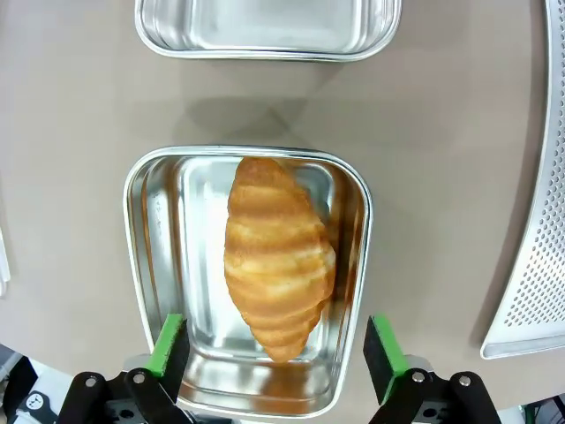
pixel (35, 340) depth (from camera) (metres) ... 0.298
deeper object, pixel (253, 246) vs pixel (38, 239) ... pixel (38, 239)
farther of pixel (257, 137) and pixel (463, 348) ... pixel (463, 348)
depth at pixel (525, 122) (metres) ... 0.172
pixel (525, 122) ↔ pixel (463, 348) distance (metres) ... 0.201
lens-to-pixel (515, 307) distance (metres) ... 0.224
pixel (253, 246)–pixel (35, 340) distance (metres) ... 0.351
